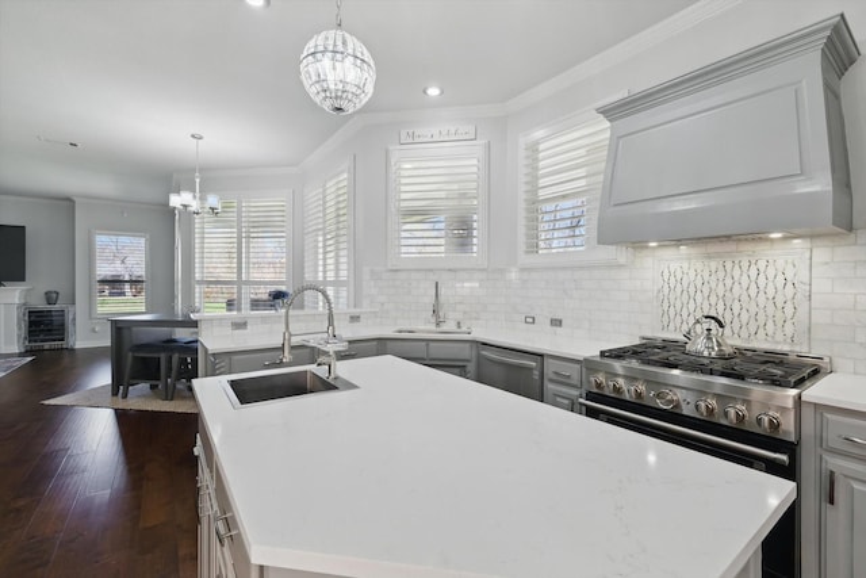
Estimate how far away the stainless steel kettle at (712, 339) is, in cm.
220.9
